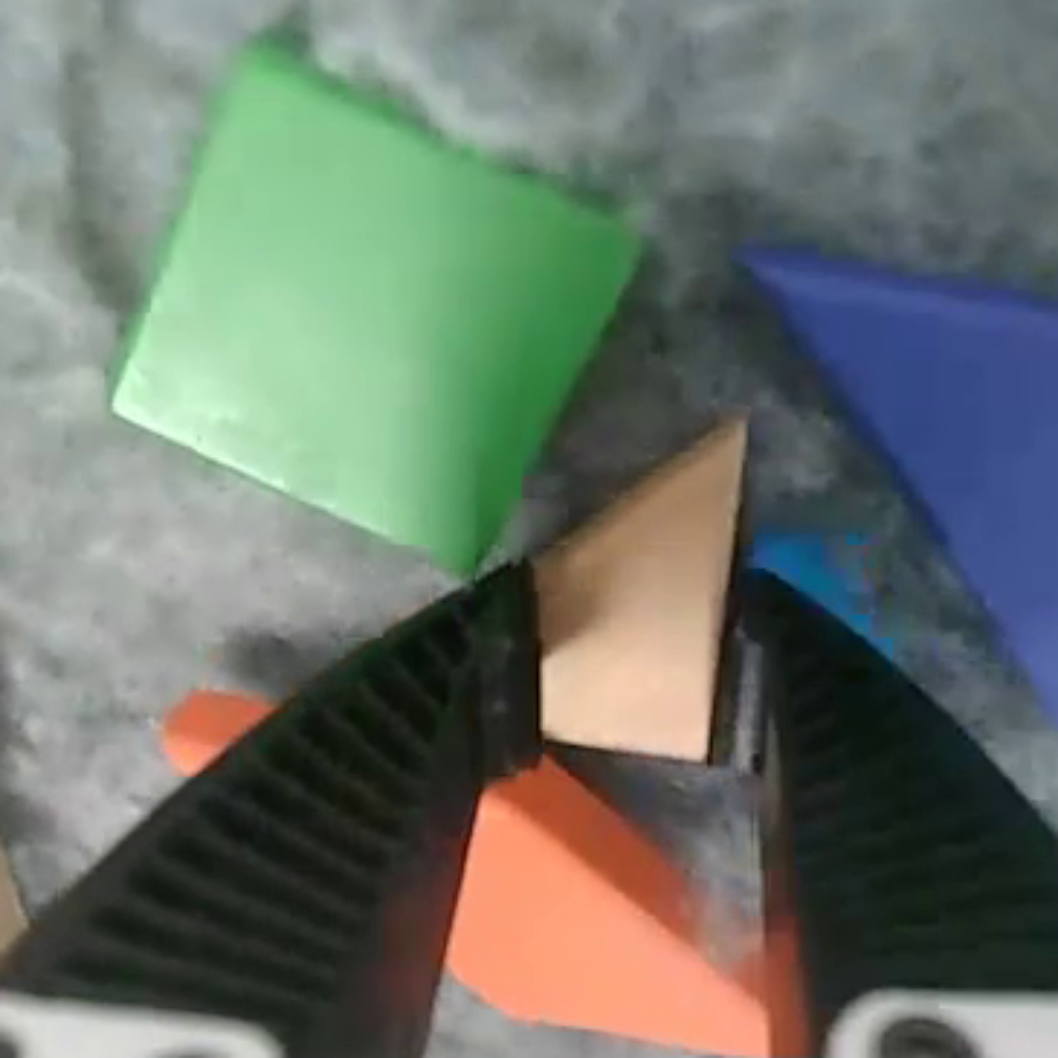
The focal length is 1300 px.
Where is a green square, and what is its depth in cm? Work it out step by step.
Position in the image: (378, 305)
Edge pixels: (177, 217), (558, 408)
Apparent span = sqrt((558 - 177)^2 + (408 - 217)^2) = 426 px
Real span ≈ 3.5 cm
Depth = focal length * real span / apparent span = 1300 * 3.5 / 426 = 10.7 cm
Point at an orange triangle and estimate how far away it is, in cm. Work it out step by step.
Position in the image: (630, 586)
Edge pixels: (536, 567), (726, 592)
Apparent span = sqrt((726 - 536)^2 + (592 - 567)^2) = 192 px
Real span ≈ 1.8 cm
Depth = focal length * real span / apparent span = 1300 * 1.8 / 192 = 12.2 cm
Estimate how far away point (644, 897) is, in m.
0.13
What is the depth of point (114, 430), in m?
0.12
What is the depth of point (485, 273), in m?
0.11
